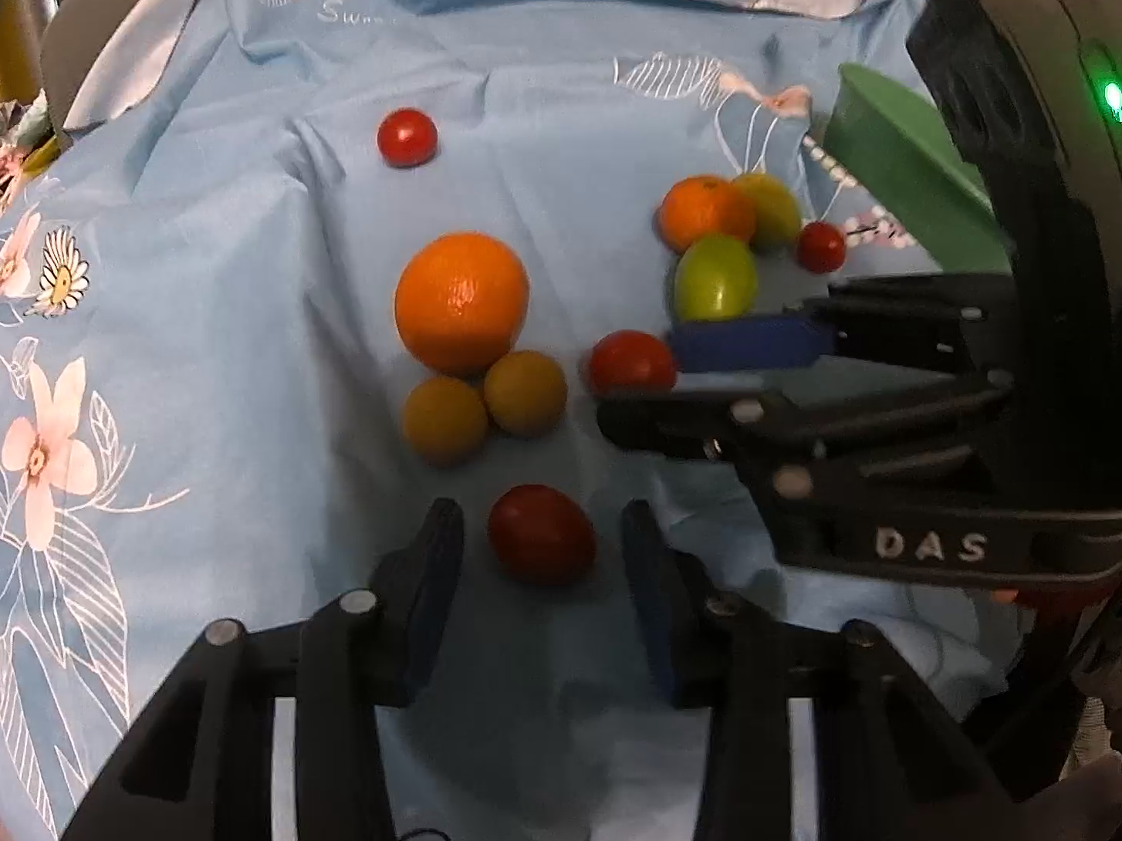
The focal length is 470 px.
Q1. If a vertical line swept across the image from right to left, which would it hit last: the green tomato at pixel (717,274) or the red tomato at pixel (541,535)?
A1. the red tomato

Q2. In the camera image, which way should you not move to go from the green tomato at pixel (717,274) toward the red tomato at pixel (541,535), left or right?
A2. right

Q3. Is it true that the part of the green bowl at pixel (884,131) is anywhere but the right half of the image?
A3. no

